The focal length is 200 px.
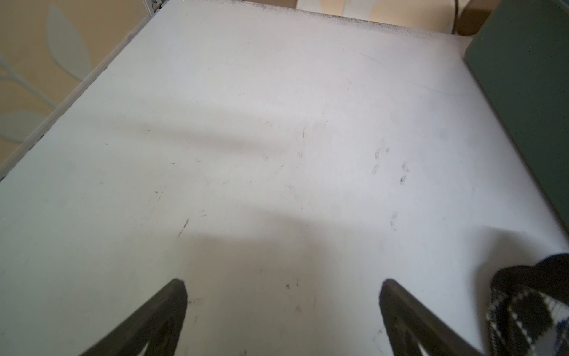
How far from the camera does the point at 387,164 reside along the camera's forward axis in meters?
0.182

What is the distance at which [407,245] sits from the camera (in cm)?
14.8

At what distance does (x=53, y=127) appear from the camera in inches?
6.97

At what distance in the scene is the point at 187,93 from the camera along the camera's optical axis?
0.210 m

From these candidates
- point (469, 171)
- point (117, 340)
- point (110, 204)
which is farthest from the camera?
point (469, 171)

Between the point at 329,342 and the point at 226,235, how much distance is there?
90mm

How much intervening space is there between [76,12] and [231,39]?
0.185m

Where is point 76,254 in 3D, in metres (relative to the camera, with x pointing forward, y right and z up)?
(0.130, -0.137, -0.047)

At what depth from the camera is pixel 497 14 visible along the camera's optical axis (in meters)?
0.227

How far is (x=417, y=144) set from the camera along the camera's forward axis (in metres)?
0.195

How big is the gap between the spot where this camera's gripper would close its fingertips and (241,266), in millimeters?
49

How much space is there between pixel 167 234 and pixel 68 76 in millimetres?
261

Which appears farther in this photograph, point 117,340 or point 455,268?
point 455,268

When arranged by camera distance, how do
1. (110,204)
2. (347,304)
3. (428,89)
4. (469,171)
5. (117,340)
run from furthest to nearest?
(428,89) > (469,171) > (110,204) > (347,304) > (117,340)

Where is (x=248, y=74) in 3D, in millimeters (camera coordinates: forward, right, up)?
(232, -42, 113)

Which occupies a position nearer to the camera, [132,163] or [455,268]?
[455,268]

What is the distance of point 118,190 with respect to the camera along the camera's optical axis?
154 mm

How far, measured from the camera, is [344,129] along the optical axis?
200mm

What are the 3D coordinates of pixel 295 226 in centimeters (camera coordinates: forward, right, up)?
(15.0, 0.8, -3.4)

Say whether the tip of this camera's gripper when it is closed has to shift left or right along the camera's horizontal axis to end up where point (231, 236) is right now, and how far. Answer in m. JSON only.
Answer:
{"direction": "left", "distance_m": 0.037}

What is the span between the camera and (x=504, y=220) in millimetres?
161

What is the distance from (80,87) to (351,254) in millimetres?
361

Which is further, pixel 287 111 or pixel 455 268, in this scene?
pixel 287 111

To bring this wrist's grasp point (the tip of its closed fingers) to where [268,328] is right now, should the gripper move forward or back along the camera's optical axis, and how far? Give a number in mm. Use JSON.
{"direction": "forward", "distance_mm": 25}

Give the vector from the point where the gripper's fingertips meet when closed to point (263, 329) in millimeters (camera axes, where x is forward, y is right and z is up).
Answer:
(25, -12, -34)

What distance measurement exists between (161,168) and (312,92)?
16.9cm

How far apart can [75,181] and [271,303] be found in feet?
0.566
